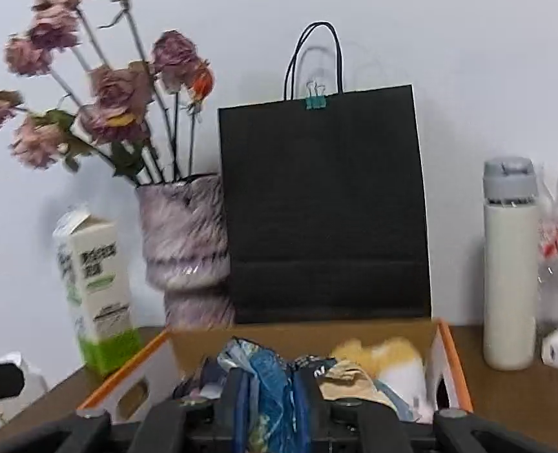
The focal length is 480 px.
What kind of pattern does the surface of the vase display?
A mottled, marble-like pattern
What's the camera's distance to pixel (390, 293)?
0.57 m
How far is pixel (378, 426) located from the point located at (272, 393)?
0.04 m
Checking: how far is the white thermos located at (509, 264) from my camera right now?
0.48 m
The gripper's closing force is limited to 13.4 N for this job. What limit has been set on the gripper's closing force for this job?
The gripper's closing force is limited to 13.4 N.
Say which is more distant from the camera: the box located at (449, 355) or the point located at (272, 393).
The box
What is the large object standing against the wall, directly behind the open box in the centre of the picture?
A black paper bag
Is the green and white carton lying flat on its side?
No, it is upright.
